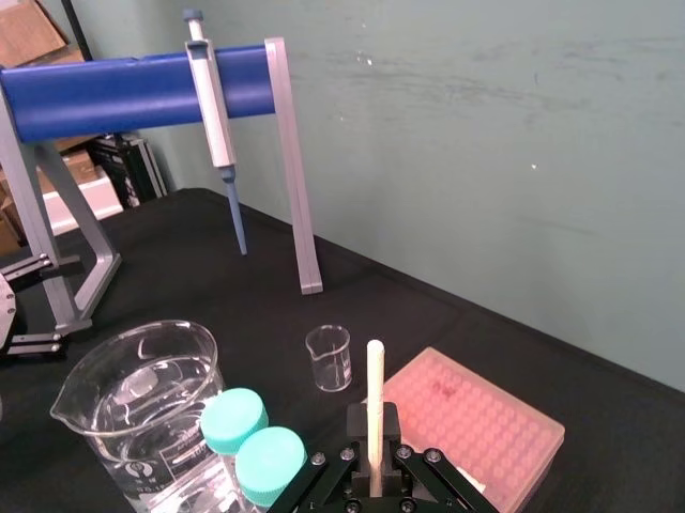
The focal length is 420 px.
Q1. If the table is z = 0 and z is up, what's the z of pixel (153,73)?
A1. 10.1 in.

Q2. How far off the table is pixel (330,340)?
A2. 1.4 in.

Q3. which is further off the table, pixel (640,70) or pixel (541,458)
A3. Pixel (640,70).

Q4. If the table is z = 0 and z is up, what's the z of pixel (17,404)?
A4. 0.0 in.

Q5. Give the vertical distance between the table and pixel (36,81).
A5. 10.2 in.

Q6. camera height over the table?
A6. 12.1 in.

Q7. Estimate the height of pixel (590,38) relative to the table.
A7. 9.3 in.

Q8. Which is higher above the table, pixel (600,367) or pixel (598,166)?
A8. Pixel (598,166).

